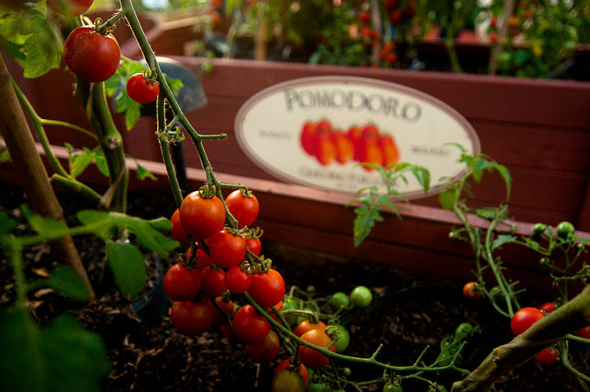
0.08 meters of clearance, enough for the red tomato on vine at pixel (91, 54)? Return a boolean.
True
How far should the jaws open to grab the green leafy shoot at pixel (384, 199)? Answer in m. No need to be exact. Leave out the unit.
0.07
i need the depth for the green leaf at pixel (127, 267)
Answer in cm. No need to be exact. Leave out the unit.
33
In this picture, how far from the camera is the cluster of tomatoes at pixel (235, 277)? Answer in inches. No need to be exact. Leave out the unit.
15
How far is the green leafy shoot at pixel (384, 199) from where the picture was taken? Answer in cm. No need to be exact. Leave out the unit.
55
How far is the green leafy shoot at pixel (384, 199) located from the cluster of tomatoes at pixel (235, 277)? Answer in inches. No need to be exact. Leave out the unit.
9
